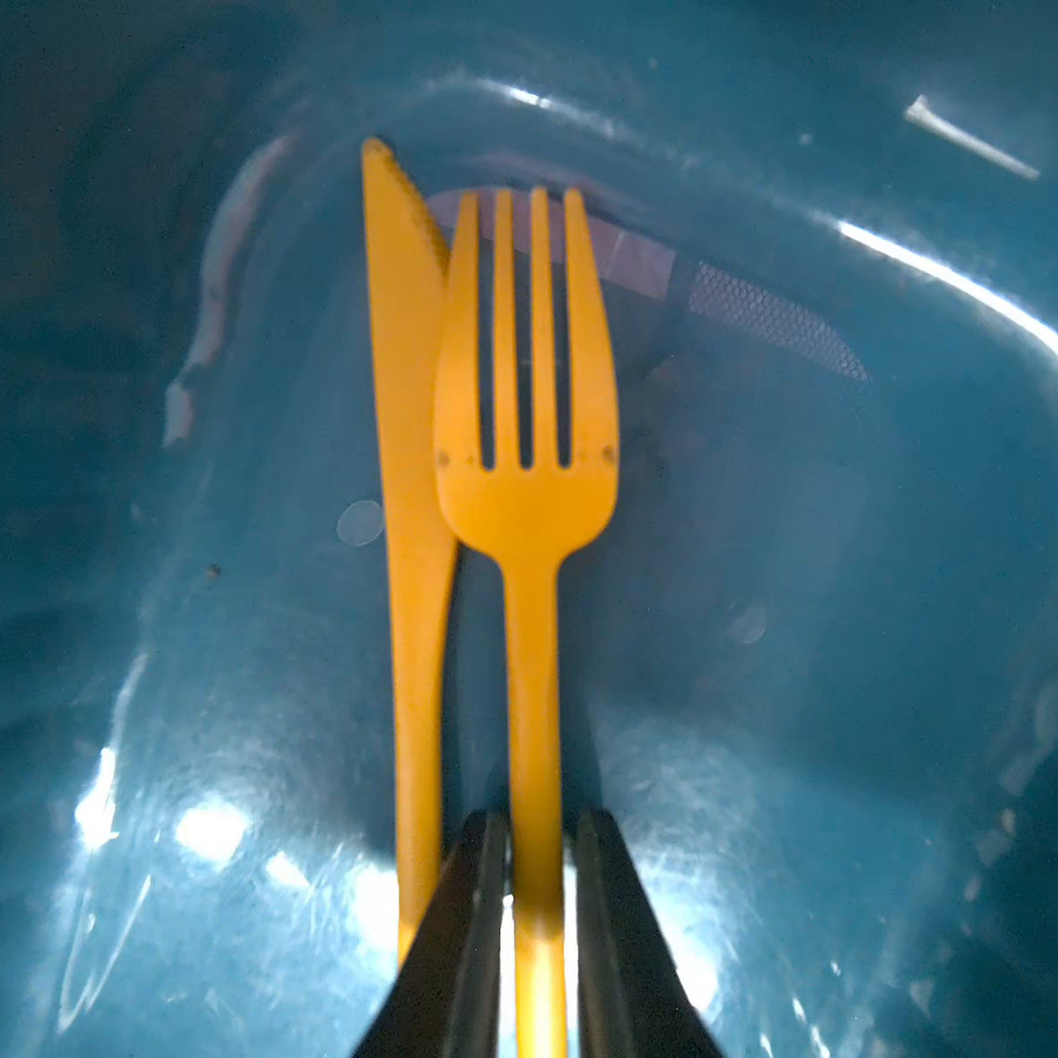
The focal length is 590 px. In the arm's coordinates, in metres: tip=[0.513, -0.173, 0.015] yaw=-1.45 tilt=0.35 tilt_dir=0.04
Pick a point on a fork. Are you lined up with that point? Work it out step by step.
Fork: at (522, 512)
Where the gripper would land: (532, 852)
Error right in the image ≈ -0.002 m
Error up in the image ≈ 0.053 m
Image right, in the arm's axes = (cos(yaw), sin(yaw)) = (cos(-1.45), sin(-1.45)) = (0.121, -0.993)
Image up, in the arm's axes = (-sin(yaw), cos(yaw)) = (0.993, 0.121)
Move = error right × image right + error up × image up = -0.002 × (0.121, -0.993) + 0.053 × (0.993, 0.121) = (0.052, 0.008) m
New position = tip + move = (0.513, -0.173) + (0.052, 0.008) = (0.565, -0.165) m
Length of the move = √(0.052² + 0.008²) = 0.053 m
Lined up (within 0.02 m)? 0.053 ≥ 0.02, so no
